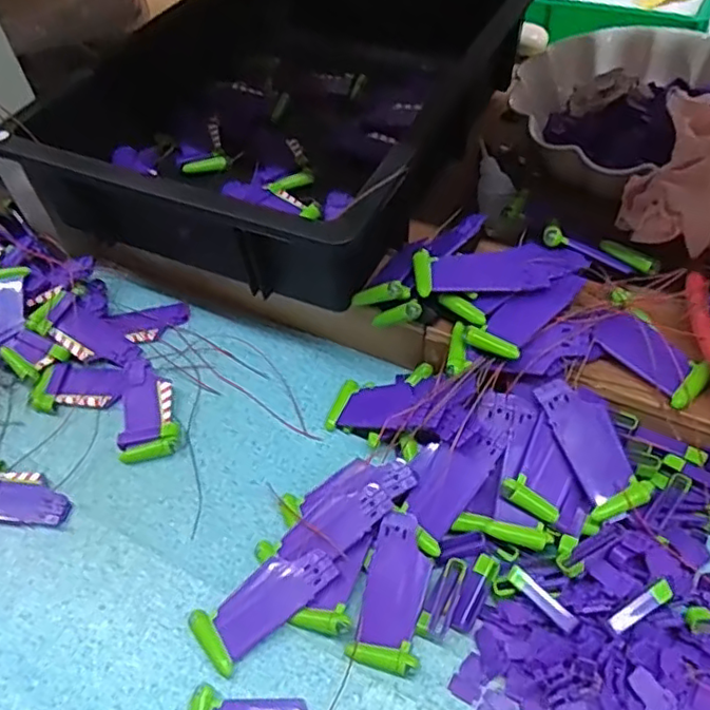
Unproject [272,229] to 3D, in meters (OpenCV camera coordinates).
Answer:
(-0.052, -0.079, 0.412)

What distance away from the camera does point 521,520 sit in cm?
40.0

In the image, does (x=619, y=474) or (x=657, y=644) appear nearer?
(x=657, y=644)

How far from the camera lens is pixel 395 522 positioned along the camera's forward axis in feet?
1.344

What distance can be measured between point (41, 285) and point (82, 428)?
147mm

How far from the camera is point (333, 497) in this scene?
0.428 meters

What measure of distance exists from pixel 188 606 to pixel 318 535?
93mm

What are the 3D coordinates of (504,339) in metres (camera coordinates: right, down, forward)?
(0.099, -0.010, 0.427)

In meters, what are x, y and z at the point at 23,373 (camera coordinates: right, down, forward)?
(-0.267, 0.015, 0.527)

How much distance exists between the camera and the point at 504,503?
1.311 ft

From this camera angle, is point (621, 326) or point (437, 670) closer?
point (437, 670)

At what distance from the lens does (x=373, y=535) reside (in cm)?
41.1

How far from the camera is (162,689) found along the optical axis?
381mm

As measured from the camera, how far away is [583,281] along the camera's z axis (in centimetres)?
44.2

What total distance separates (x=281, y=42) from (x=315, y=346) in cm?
36.7

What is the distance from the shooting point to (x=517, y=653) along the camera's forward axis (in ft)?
1.217

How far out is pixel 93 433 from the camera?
1.632 feet

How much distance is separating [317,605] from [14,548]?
0.218 m

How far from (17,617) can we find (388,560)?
240 millimetres

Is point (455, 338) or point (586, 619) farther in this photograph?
point (455, 338)

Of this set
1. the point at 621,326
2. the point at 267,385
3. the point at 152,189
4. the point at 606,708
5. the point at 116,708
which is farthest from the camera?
the point at 267,385

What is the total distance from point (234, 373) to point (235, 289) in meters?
0.076

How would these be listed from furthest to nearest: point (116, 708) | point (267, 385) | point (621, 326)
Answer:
point (267, 385) > point (621, 326) > point (116, 708)
